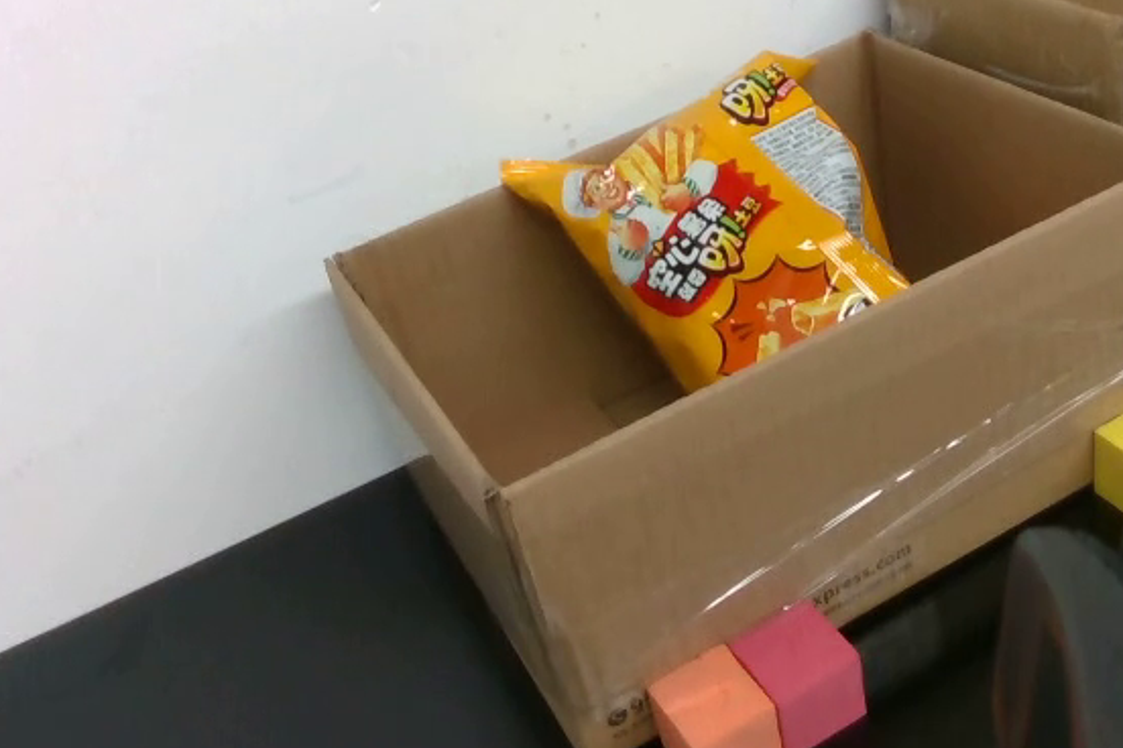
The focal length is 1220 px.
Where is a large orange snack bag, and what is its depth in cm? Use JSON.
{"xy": [731, 228], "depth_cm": 55.1}
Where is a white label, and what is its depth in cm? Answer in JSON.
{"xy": [816, 157], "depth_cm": 57.1}
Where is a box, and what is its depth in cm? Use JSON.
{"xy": [631, 519], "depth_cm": 42.8}
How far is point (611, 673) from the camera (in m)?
0.457
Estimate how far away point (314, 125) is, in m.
0.577
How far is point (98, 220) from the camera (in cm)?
55.3
